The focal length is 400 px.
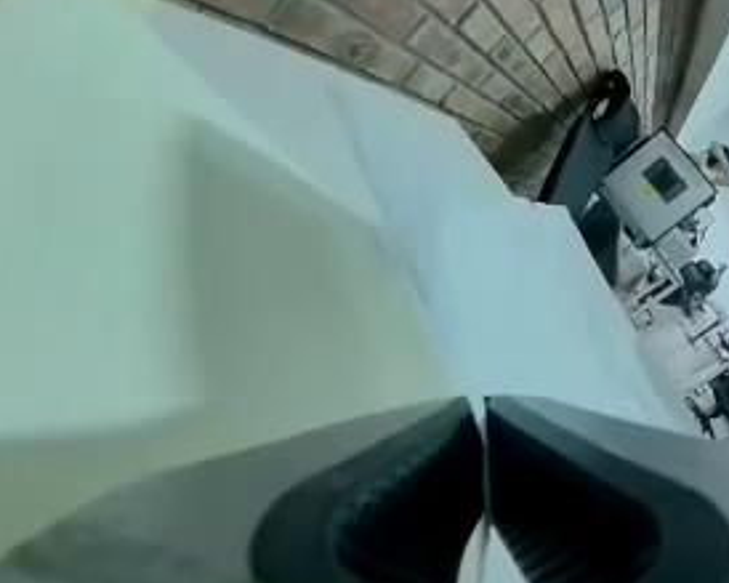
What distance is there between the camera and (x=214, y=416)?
0.16m

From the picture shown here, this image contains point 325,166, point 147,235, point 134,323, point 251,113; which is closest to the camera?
point 134,323

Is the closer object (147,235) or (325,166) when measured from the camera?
(147,235)

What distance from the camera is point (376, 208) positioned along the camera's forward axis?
0.33 metres

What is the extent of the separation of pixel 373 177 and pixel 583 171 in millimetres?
878

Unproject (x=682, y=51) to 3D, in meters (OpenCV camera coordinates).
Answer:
(1.105, -0.818, 0.953)

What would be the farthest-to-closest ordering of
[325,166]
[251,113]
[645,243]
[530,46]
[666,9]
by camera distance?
[645,243]
[666,9]
[530,46]
[325,166]
[251,113]

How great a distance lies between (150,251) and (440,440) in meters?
0.15

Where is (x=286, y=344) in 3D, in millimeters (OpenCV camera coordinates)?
(-38, 26, 204)

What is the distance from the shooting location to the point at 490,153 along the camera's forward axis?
36.80 inches

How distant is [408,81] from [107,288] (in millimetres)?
498

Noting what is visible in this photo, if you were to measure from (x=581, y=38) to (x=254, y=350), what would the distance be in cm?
83.1

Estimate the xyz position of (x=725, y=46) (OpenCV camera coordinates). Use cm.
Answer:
(103.5, -68.2, 71.5)

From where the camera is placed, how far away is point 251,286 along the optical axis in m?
0.21

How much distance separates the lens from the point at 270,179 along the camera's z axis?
0.27 m

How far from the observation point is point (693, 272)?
3053 millimetres

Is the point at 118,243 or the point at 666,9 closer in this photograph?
the point at 118,243

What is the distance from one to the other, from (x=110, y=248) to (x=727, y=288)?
5248 millimetres

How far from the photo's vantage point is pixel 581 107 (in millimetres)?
972

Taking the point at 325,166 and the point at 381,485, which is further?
the point at 325,166

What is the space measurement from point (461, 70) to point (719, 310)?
4875mm

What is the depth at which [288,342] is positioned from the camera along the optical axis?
20.6 cm

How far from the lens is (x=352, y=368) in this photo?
0.22 metres
